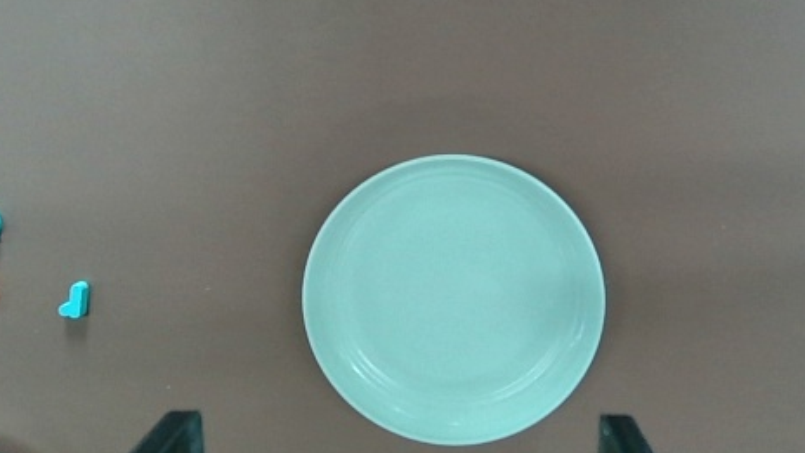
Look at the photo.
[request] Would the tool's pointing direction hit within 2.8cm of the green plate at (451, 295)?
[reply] no
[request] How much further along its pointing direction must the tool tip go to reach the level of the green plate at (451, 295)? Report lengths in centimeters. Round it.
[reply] 29
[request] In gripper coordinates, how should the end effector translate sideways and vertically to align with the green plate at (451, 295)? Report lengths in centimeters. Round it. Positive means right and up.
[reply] 1, -5
